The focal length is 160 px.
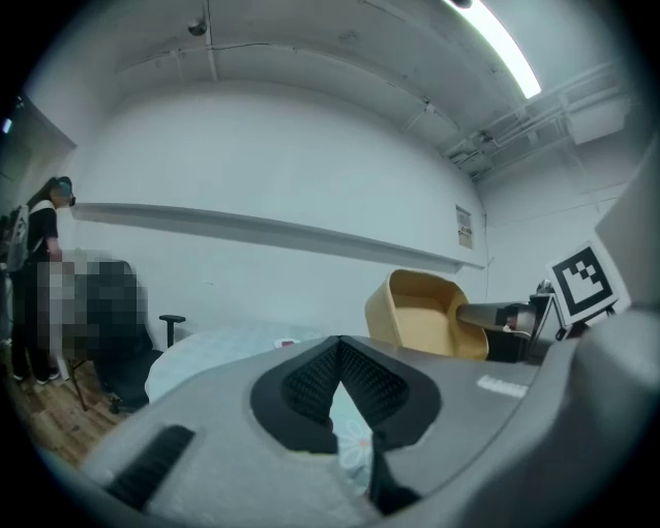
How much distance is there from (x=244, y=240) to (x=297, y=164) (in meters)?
0.75

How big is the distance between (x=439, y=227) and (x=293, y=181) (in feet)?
5.45

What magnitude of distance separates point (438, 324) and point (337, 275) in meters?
1.17

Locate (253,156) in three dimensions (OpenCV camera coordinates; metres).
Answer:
(-0.604, -0.849, 1.024)

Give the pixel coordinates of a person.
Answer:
(40, 280)

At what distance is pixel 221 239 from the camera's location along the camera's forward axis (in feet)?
3.56

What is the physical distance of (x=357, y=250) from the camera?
142.9cm

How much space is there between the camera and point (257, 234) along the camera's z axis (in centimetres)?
117.5

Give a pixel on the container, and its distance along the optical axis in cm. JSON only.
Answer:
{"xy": [428, 321], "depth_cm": 18.1}

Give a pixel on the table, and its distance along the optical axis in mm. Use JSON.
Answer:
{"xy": [221, 346], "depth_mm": 653}

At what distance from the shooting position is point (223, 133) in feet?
3.10

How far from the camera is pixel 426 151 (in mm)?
1670

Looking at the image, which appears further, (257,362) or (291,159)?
(291,159)

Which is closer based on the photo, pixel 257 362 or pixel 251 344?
pixel 257 362

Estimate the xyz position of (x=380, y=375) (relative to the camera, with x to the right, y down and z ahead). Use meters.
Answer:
(0.025, 0.057, 0.068)

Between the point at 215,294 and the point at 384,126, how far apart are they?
2465mm

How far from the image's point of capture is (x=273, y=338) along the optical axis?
883 mm

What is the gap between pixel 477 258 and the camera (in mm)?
1910

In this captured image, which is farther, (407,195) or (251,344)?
(407,195)

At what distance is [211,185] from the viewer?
927mm
